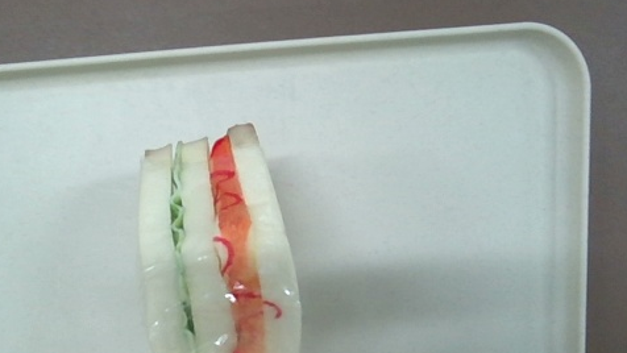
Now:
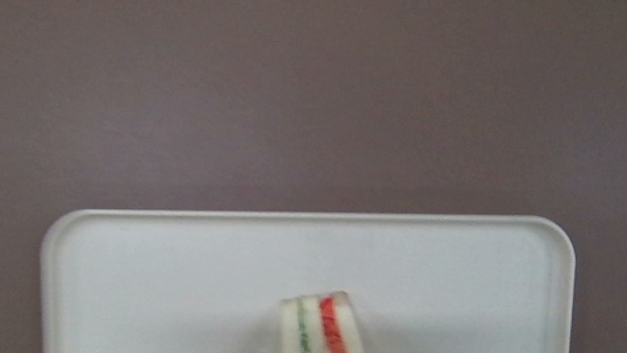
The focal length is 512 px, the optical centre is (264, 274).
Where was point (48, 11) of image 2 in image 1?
out of view
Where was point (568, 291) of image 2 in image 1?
[582, 130]
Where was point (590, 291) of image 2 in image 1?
[613, 129]
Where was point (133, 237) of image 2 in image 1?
out of view
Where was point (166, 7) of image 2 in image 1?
out of view
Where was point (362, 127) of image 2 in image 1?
out of view
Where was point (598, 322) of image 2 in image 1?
[626, 172]
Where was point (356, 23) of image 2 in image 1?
out of view
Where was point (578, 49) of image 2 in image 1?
out of view
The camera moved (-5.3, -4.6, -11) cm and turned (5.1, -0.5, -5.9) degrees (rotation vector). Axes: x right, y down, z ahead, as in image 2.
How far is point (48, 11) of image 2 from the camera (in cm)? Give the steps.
Match in image 1: out of view, so can't triangulate
Depth: about 35.1 cm
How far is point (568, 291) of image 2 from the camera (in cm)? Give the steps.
Match in image 1: (582, 130)
Lens distortion: small
Corrected for the turn = (582, 130) rotated by (-5.1, 0.5, 5.9) degrees = (593, 210)
Disparity in y = 210 - 291 = -81 px
Pixels from centre = 210 - 274 = -64 px
Depth = (focal length * move down - pixels from centre * move ahead) / disparity = (512 * (-4.6) - (-64) * (-11)) / (-81) = (-2355.2 - 704) / (-81) = -3059.2 / (-81) = 37.8 cm
